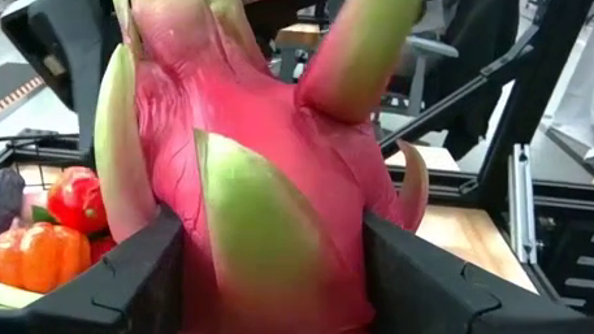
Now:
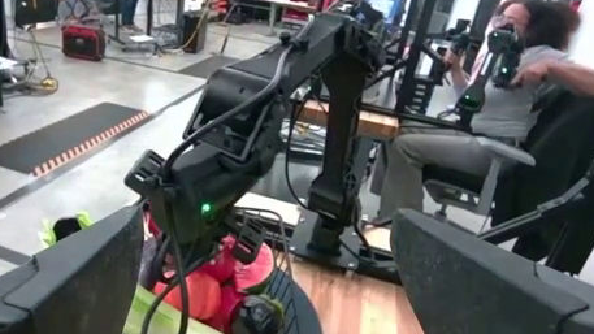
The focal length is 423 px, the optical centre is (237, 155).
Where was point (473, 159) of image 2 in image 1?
[400, 60]
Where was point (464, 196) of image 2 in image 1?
[395, 101]
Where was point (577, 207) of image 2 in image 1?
[527, 60]
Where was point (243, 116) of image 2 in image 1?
moved
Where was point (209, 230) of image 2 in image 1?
moved
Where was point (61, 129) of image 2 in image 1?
out of view
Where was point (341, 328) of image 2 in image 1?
hidden
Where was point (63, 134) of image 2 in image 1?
out of view
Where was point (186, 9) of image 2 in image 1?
out of view
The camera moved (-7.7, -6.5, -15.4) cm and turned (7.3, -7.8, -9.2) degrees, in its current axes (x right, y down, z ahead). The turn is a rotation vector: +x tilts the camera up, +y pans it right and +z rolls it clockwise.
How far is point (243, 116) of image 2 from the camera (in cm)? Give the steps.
In image 1: it moved, so can't triangulate
Depth by eye: about 40.1 cm
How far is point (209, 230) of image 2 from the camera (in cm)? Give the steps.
In image 1: it moved, so can't triangulate
Depth by eye: about 45.2 cm
